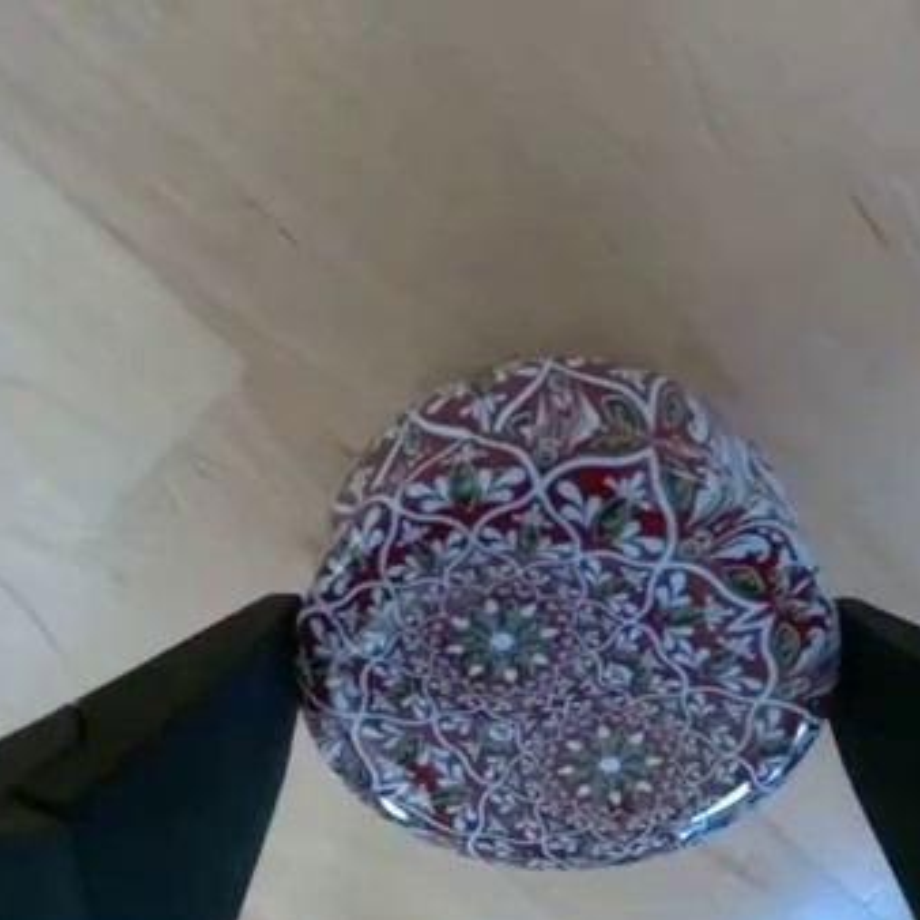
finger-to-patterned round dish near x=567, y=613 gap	1.7cm.
